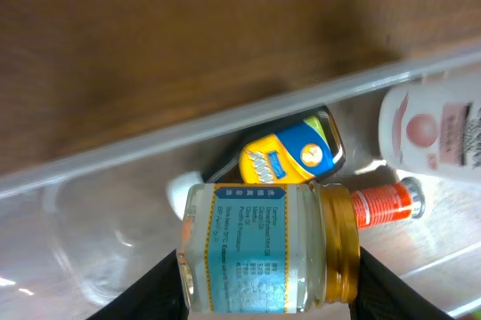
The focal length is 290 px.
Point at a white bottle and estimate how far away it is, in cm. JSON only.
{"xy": [468, 132], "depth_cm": 15.6}
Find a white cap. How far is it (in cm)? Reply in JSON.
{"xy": [178, 187], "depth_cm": 19.2}
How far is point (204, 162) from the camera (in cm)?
20.6
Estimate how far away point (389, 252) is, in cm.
25.7
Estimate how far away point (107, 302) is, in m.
0.215
